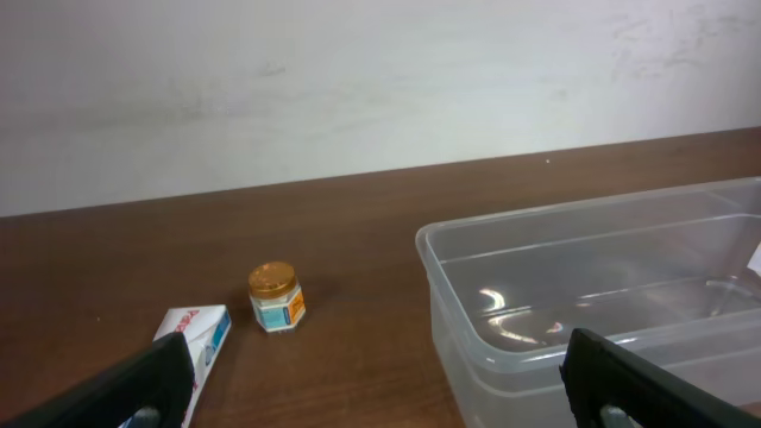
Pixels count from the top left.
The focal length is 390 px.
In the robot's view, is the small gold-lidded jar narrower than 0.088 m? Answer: yes
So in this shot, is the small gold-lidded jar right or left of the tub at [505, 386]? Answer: left
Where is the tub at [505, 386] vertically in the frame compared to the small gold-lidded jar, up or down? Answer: down
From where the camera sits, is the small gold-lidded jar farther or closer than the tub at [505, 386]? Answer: farther
